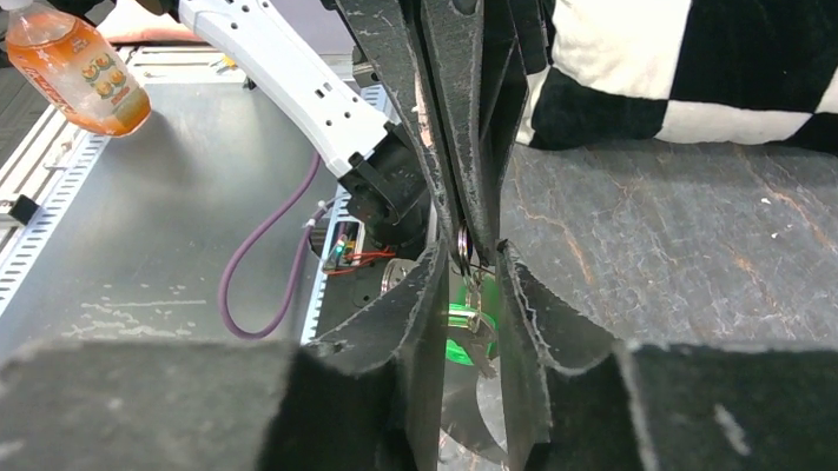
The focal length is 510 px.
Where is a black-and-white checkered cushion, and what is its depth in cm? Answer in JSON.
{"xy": [761, 26], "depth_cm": 47.7}
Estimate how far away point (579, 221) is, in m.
0.587
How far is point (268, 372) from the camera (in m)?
0.032
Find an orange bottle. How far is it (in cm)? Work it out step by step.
Position in the image: (61, 53)
Edge pixels: (36, 88), (95, 28)
Size in pixels = sqrt((95 - 36)^2 + (88 - 28)^2) = 84 px
True size: about 10.0 cm
Depth = focal length * true size / size in pixels = 510 * 10.0 / 84 = 60.7 cm
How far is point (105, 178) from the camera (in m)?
0.652
